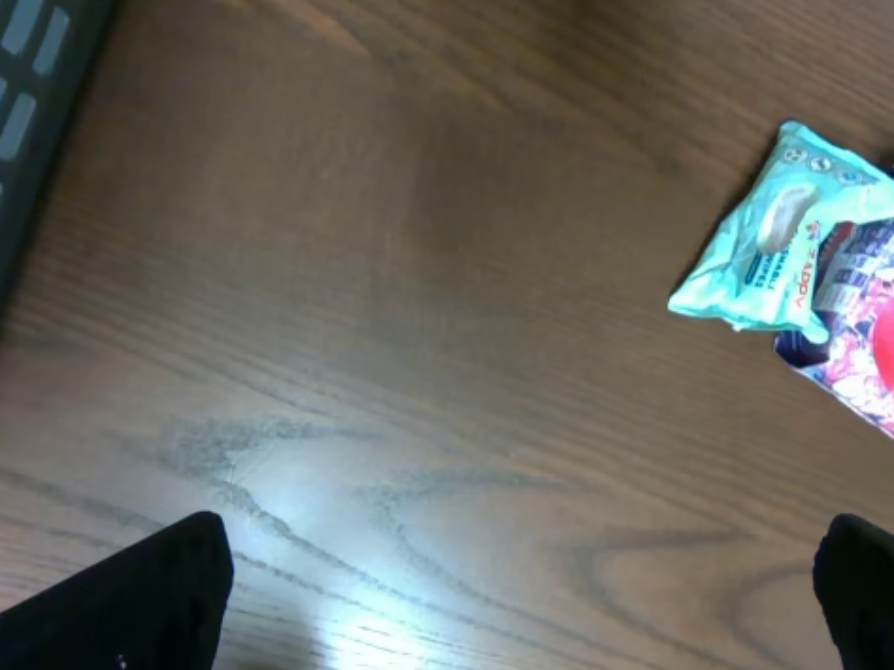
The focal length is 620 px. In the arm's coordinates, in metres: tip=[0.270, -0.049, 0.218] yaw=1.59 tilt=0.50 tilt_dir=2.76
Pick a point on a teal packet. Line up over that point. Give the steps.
Teal packet: at (747, 285)
Where the gripper would land: (427, 395)
Error right in the image ≈ 0.160 m
Error up in the image ≈ 0.059 m
Image right, in the arm's axes = (cos(yaw), sin(yaw)) = (cos(1.59), sin(1.59)) = (-0.019, 1.000)
Image up, in the arm's axes = (-sin(yaw), cos(yaw)) = (-1.000, -0.019)
Move = error right · image right + error up · image up = 0.160 · (-0.019, 1.000) + 0.059 · (-1.000, -0.019) = (-0.062, 0.159) m
Target = tip + move = (0.270, -0.049) + (-0.062, 0.159) = (0.208, 0.110) m
Distance to move = √((-0.062)² + 0.159²) = 0.171 m
Lined up already (within 0.02 m)? 0.171 ≥ 0.02, so no
